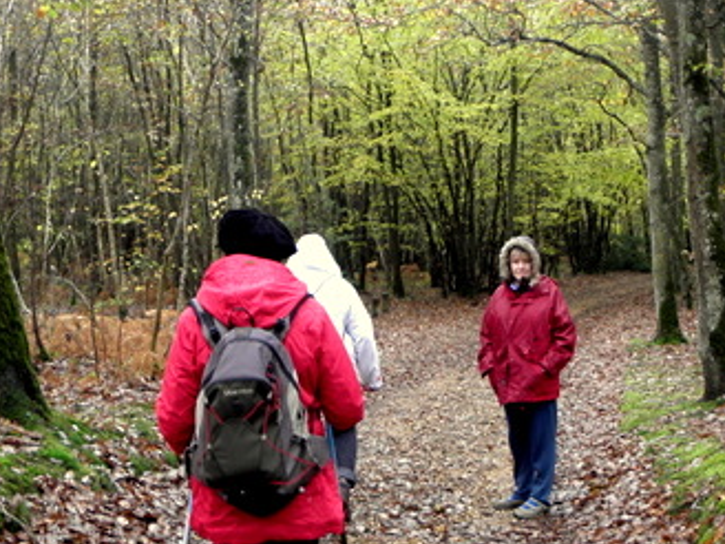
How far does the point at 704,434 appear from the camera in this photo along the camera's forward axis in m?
9.23

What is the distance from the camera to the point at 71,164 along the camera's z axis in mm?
21213

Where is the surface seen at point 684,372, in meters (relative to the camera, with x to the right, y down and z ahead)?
(4.92, 1.54, 14.43)

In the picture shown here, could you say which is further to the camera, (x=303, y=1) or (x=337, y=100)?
(x=337, y=100)

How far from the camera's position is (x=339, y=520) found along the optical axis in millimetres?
4209

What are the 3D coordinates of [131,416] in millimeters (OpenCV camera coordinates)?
(-2450, 1559, 10569)

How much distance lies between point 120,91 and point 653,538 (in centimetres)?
1909

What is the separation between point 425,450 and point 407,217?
83.9 feet

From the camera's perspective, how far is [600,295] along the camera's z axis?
108ft

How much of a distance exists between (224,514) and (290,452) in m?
0.46

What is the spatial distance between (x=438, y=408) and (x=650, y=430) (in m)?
4.71

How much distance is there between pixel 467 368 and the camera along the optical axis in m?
19.5

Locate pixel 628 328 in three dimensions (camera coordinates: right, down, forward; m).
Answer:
(6.45, 1.37, 23.03)

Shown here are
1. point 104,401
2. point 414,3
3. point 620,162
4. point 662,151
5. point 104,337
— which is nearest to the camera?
point 104,401

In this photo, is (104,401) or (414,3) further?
(414,3)

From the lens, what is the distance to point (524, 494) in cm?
874

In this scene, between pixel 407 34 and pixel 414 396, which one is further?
pixel 407 34

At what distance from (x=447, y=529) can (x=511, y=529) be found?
558 millimetres

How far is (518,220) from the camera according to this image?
34.5 metres

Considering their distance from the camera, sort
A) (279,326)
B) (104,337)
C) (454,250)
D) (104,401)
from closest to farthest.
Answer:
1. (279,326)
2. (104,401)
3. (104,337)
4. (454,250)

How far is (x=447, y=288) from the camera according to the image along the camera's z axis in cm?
3388

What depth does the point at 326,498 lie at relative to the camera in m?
4.16

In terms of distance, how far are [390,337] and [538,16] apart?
28.9 ft
